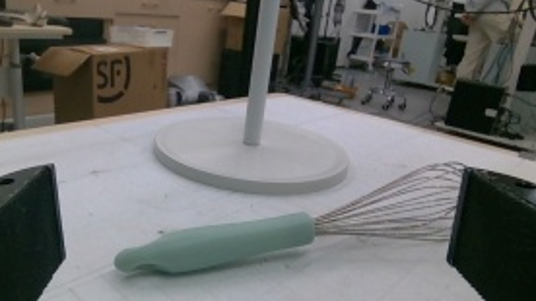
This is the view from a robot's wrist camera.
Quick check: width of the pale green handle in cm? Number only.
Answer:
2.4
Which is farther out, the whisk or the pale green handle?
Answer:
whisk
What is the maximum extent of the pale green handle in cm? Number only.
Answer:
13.0
Estimate, in the real 3D scene, the distance from the pale green handle at (195, 249) to the whisk at (406, 212). In cm, please. Number only.
Answer:
21.3
